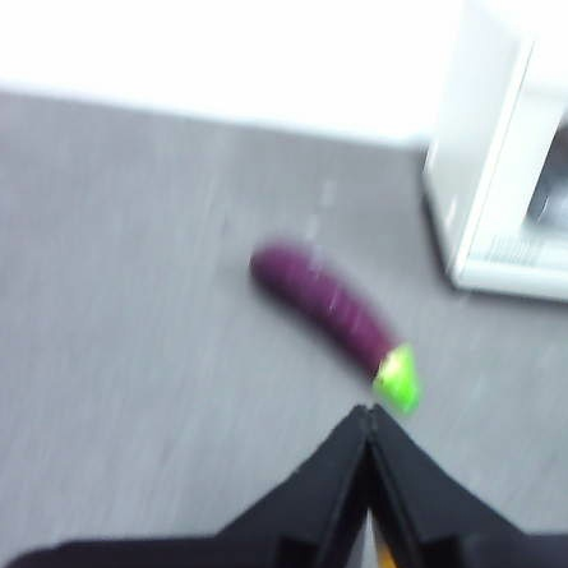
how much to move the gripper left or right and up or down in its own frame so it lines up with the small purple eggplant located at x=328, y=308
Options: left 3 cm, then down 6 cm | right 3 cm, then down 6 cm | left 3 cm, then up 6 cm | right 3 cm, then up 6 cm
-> left 3 cm, then down 6 cm
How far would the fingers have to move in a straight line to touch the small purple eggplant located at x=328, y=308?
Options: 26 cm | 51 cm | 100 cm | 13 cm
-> 26 cm
